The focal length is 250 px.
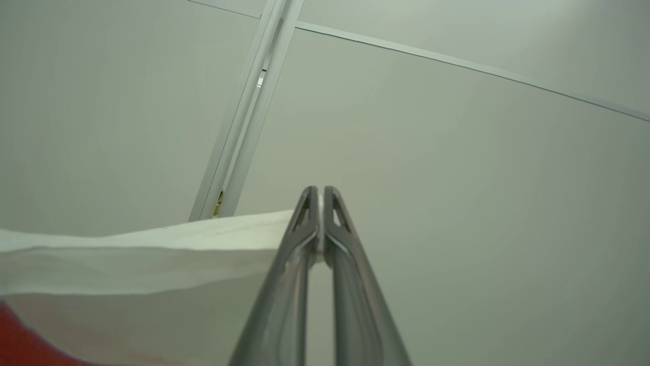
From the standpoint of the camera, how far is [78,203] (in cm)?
49.4

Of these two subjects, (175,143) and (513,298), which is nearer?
(513,298)

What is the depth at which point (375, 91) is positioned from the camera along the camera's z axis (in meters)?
0.541

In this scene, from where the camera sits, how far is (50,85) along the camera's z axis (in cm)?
53.1

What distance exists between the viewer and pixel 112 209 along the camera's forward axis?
1.629 feet

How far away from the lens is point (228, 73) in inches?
22.28

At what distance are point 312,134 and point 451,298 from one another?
1.378 ft

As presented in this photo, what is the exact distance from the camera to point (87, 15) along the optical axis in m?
0.568

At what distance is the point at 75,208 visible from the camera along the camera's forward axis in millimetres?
491

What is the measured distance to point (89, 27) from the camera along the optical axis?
0.563 meters

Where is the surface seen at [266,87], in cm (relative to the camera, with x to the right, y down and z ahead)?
(-12.2, -20.5, 54.2)

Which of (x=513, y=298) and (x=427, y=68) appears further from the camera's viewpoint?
(x=427, y=68)

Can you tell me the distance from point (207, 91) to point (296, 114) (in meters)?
0.212

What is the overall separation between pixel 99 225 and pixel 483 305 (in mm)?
762

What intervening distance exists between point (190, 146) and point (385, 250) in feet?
1.513

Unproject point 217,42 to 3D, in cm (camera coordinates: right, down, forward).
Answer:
(-24.8, -32.4, 57.6)

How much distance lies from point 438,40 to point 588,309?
0.628 m

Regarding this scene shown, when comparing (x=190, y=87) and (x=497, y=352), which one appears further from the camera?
(x=190, y=87)

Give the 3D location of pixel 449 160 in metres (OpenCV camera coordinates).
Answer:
(0.264, -0.043, 0.515)

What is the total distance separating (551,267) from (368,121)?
461 millimetres

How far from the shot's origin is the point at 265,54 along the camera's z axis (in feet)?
1.820
